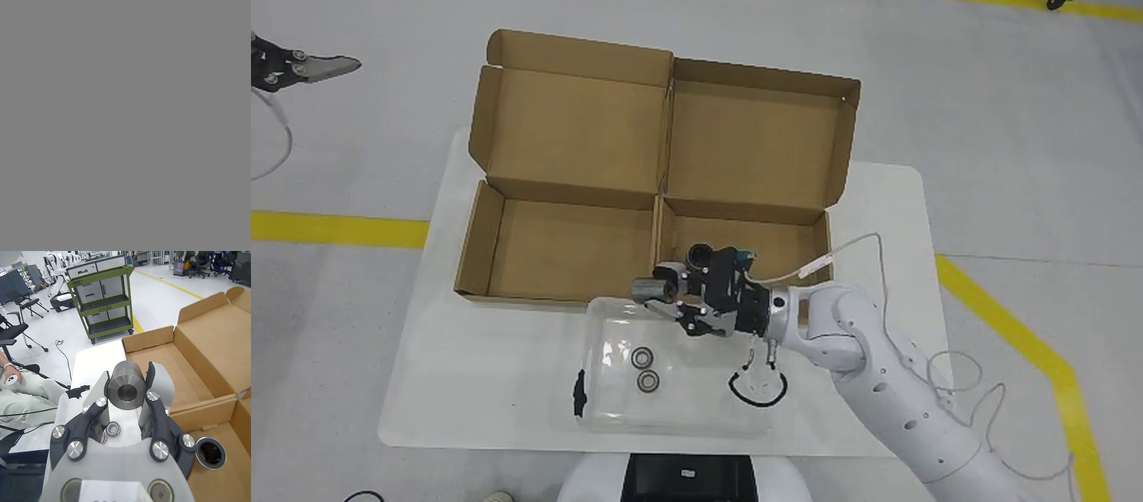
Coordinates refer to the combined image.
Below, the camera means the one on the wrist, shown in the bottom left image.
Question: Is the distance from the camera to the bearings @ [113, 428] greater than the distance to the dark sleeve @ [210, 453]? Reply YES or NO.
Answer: YES

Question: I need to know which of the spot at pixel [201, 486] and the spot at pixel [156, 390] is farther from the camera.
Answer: The spot at pixel [201, 486]

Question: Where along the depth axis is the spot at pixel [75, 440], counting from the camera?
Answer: Roughly 6.2 cm

